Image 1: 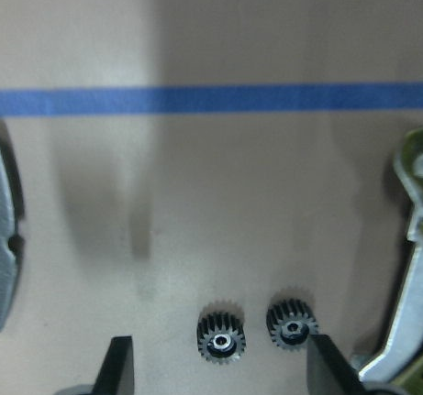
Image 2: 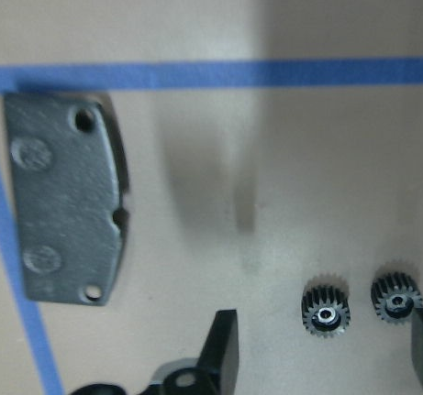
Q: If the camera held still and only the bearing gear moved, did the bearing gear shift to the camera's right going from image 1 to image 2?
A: Yes.
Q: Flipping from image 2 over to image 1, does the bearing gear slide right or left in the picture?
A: Left.
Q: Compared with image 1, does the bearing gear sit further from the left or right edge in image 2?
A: Left.
